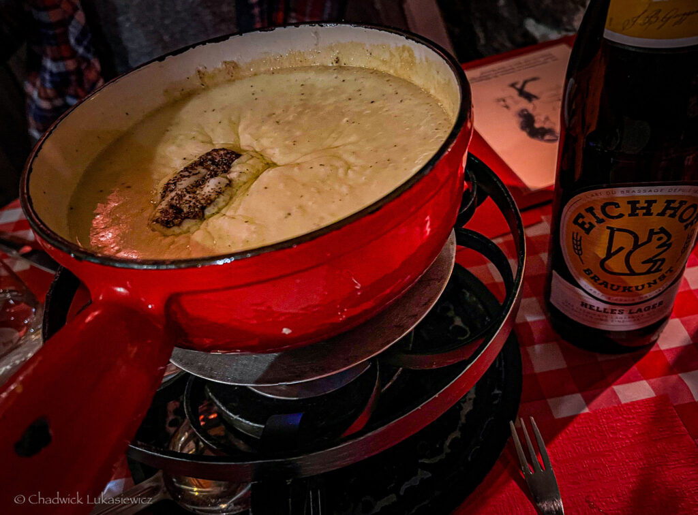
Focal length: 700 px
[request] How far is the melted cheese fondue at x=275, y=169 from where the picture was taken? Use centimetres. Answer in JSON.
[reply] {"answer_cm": 34.4}
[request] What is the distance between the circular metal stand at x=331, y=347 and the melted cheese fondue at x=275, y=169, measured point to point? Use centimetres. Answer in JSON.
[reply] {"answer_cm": 9.2}
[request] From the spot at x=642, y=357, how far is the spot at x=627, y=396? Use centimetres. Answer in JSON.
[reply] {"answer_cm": 3.0}
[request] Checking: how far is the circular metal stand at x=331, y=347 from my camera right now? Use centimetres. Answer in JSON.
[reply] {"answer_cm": 32.9}
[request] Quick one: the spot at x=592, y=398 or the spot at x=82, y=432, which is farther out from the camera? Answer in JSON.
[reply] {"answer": "spot at x=592, y=398"}
